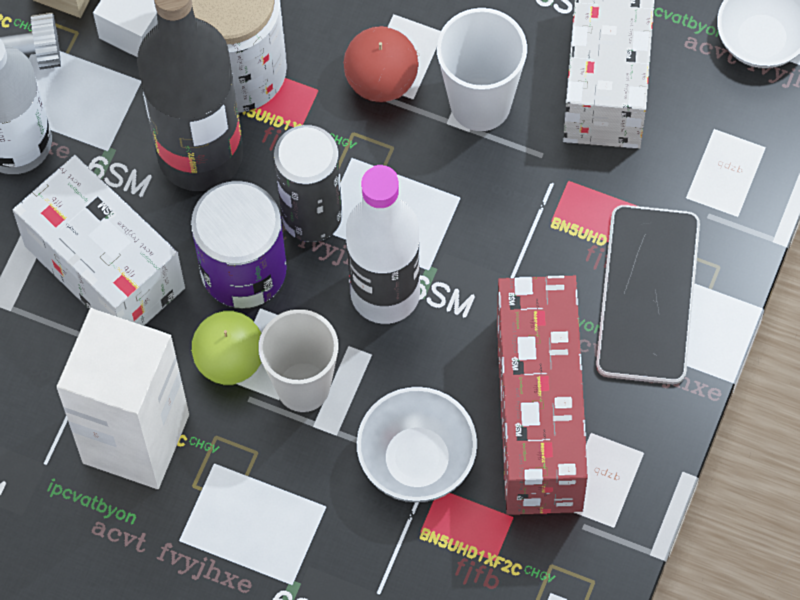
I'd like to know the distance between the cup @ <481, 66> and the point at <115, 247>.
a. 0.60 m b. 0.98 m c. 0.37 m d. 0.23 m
c
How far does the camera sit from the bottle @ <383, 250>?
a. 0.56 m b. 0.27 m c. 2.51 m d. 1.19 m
c
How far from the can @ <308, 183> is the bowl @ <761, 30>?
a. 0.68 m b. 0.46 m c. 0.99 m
b
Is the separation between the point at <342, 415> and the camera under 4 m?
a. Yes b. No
a
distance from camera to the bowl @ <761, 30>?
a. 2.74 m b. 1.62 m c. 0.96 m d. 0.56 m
a
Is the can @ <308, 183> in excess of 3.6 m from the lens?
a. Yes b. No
b
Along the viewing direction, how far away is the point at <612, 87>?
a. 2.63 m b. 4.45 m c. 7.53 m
a
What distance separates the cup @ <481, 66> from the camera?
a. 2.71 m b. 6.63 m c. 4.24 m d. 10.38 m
a
